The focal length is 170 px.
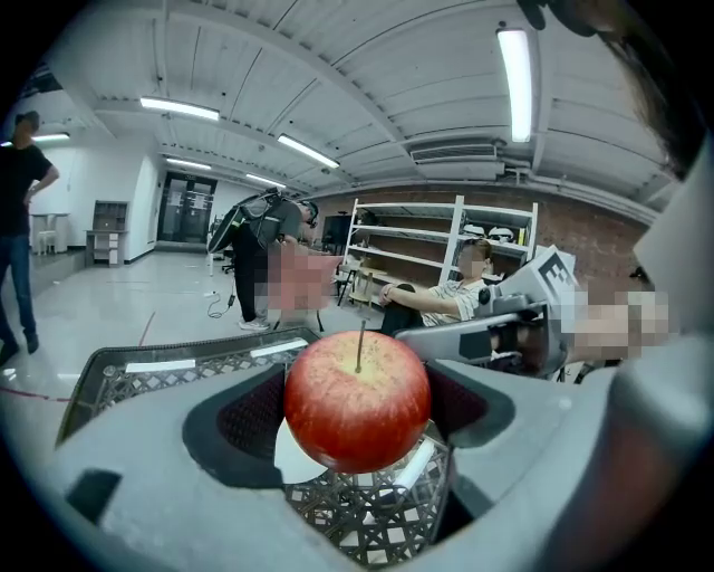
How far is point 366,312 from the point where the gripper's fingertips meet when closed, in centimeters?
279.3

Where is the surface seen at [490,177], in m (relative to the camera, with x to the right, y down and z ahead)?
(2.127, -1.681, 2.023)

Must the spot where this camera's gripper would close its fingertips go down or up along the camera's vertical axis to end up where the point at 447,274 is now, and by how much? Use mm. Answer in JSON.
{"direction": "up", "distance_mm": 160}

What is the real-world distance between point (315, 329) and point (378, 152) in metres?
3.323

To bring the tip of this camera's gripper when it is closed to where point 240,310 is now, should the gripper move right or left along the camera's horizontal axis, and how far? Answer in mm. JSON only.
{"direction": "left", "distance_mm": 1509}

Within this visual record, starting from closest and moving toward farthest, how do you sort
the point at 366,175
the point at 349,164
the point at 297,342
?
1. the point at 297,342
2. the point at 349,164
3. the point at 366,175

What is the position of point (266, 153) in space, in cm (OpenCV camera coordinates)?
(-223.4, -314.4, 323.7)

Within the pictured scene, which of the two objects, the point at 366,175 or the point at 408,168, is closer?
the point at 408,168

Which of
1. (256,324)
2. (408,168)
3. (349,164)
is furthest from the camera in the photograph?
(349,164)

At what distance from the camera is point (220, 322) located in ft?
4.915

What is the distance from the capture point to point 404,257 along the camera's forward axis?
2.678m

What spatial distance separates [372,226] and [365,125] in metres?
1.733

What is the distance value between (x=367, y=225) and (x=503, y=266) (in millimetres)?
2534

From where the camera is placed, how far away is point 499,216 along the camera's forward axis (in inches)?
71.64

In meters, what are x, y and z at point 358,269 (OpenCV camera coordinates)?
(0.021, -0.208, 2.855)

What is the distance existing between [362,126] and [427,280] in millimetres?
2830

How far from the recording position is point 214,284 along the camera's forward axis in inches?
94.81

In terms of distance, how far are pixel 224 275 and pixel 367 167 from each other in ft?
13.020

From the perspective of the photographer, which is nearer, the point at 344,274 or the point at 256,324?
the point at 256,324

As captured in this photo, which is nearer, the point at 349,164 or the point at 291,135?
the point at 291,135

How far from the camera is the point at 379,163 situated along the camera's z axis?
3203 mm

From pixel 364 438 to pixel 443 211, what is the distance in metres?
2.969

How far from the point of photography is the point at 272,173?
14.413ft

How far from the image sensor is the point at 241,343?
0.395 m

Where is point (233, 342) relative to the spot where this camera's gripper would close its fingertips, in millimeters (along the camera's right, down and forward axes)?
(-345, 111, 275)

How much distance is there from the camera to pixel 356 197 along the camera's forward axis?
13.649 ft

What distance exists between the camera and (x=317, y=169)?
395.8 cm
